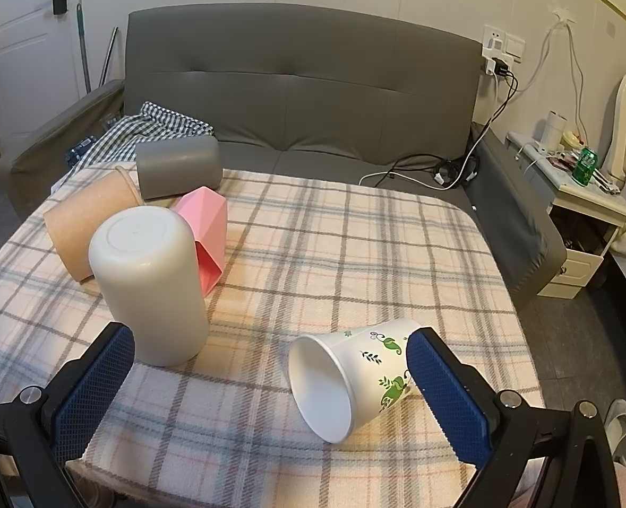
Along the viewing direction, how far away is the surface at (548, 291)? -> roughly 1.075 m
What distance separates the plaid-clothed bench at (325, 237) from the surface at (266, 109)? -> roughly 0.710 m
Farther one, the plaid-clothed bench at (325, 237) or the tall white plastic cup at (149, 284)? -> the plaid-clothed bench
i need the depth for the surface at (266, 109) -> roughly 0.911 m
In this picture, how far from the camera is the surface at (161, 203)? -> roughly 0.360 m
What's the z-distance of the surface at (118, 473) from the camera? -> roughly 0.146 m
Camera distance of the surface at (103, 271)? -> roughly 0.154 m
